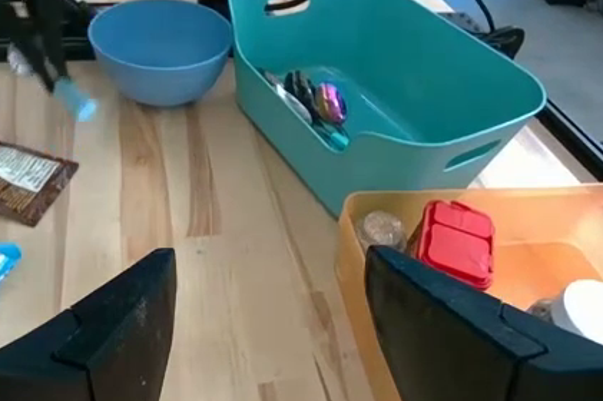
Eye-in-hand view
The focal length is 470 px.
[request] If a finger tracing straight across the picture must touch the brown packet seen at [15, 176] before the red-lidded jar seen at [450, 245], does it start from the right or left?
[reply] Left
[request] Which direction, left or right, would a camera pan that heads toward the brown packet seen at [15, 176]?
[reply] Left
